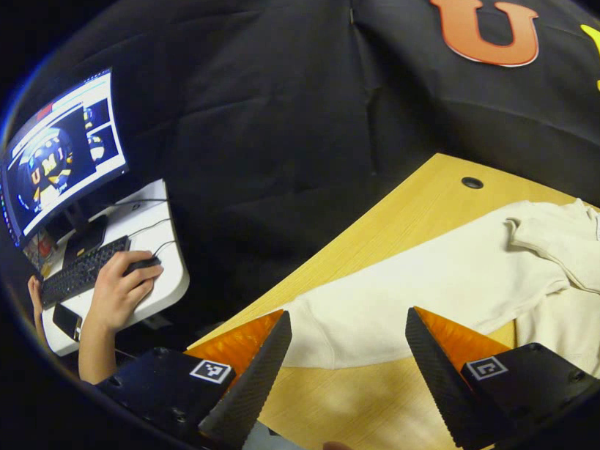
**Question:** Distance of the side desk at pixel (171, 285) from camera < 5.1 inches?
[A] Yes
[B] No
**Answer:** [B]

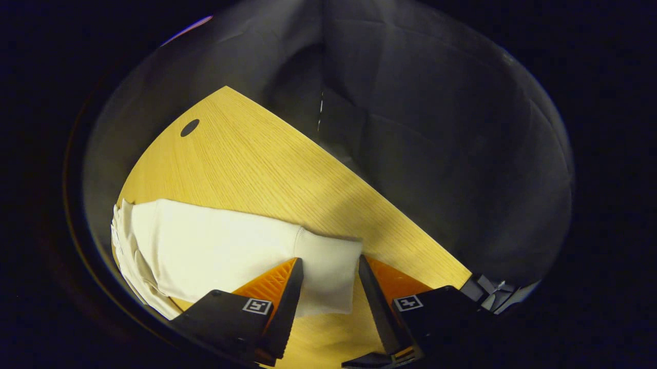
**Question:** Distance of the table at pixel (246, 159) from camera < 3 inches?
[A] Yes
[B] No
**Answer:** [B]

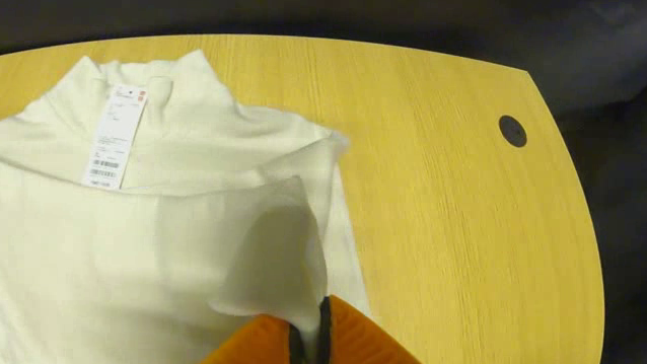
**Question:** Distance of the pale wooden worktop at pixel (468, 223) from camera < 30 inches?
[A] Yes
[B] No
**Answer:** [A]

